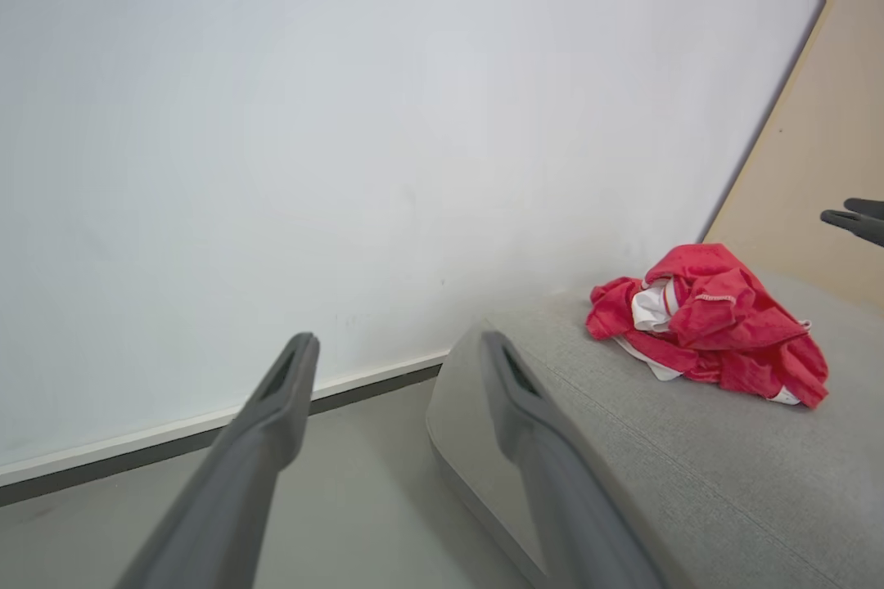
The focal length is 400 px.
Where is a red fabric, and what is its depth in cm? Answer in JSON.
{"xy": [737, 344], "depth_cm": 41.2}
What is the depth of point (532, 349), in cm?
50.8
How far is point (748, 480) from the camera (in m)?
0.355
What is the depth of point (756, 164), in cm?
104.0
